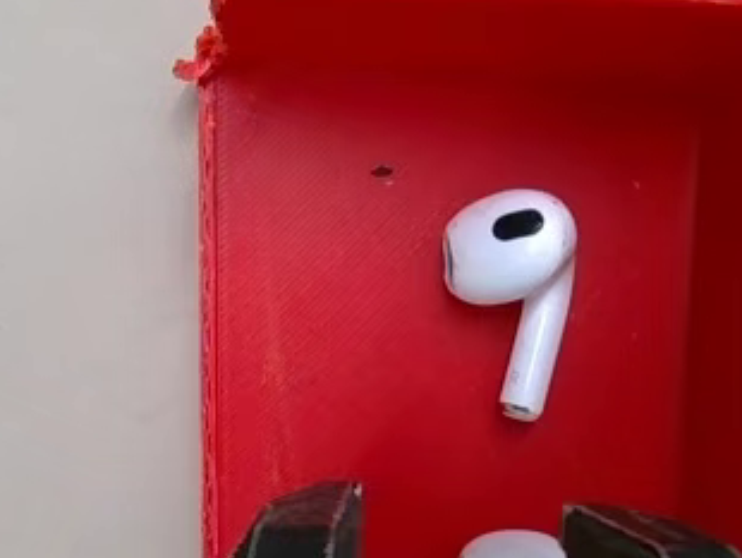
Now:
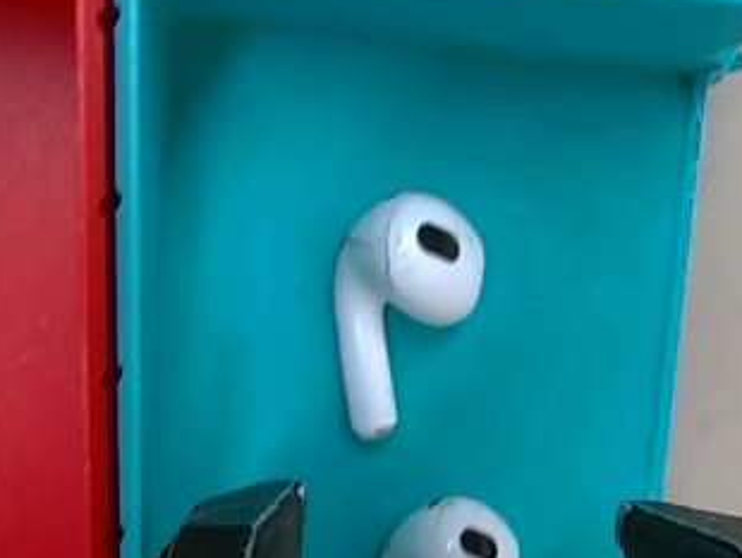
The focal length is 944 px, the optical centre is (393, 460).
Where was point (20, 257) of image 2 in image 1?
[622, 284]
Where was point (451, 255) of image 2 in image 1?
out of view
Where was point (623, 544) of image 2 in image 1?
on the gripper
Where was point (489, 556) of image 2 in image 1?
out of view
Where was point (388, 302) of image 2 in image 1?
out of view
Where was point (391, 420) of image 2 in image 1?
out of view
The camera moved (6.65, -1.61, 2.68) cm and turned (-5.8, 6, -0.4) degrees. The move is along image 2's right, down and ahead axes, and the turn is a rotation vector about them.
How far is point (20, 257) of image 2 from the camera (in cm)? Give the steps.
Same point in image 1: (622, 284)
Lens distortion: small
Without the rotation = (622, 284) rotated by (5.8, -6, 0.4) degrees = (525, 189)
Parallax in x = 525 − 20 = 505 px
Pixels from centre = 525 − 393 = 132 px
Depth = (focal length × move right − pixels from centre × move ahead) / parallax = (944 × 6.65 − 132 × 2.68) / 505 = (6277.6 − 353.76) / 505 = 5923.84 / 505 = 11.7 cm
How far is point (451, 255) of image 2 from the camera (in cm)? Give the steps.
Same point in image 1: out of view, so can't triangulate
Estimated depth ≈ 11.6 cm
